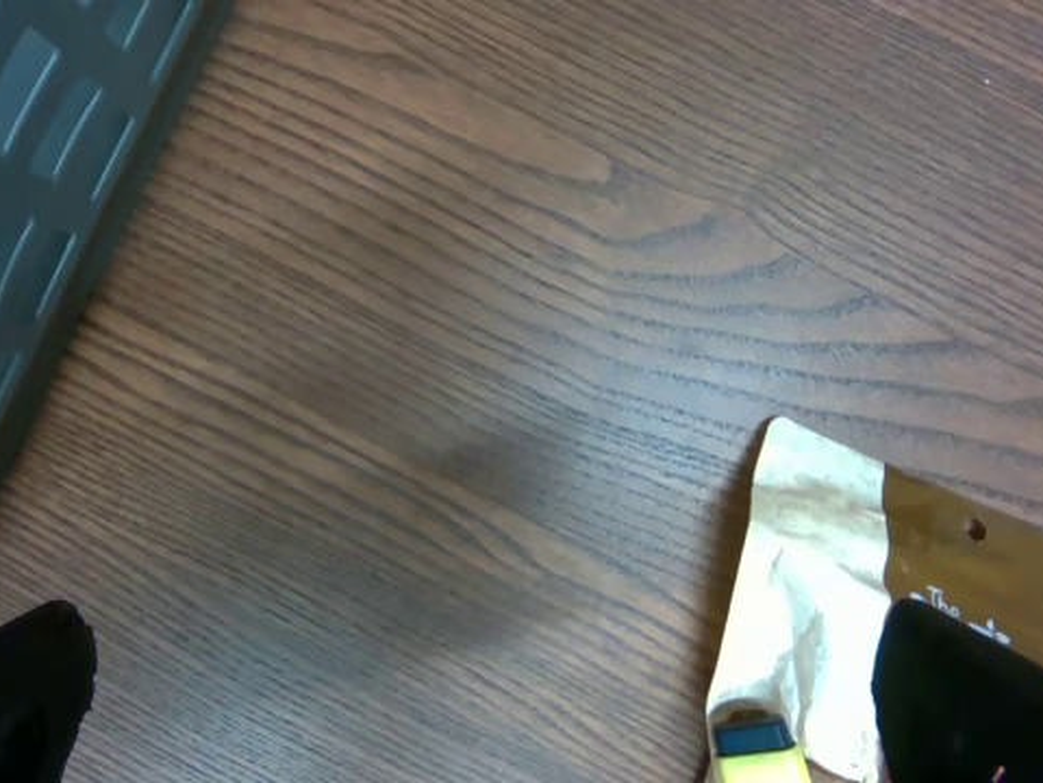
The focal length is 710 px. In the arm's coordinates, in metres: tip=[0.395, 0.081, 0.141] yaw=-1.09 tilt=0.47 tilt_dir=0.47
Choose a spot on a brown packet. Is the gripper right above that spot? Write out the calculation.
Brown packet: pixel (865, 540)
Where the gripper would land: (462, 499)
Offset right in the image ≈ 0.127 m
Offset up in the image ≈ -0.009 m
Image right, in the arm's axes = (cos(yaw), sin(yaw)) = (cos(-1.09), sin(-1.09)) = (0.462, -0.887)
Image up, in the arm's axes = (-sin(yaw), cos(yaw)) = (0.887, 0.462)
Move = offset right × image right + offset up × image up = 0.127 × (0.462, -0.887) + (-0.009) × (0.887, 0.462) = (0.051, -0.117) m
Target = tip + move = (0.395, 0.081) + (0.051, -0.117) = (0.446, -0.036) m
Length of the move = √(0.051² + (-0.117)²) = 0.128 m
Lined up (within 0.02 m)? 0.128 ≥ 0.02, so no
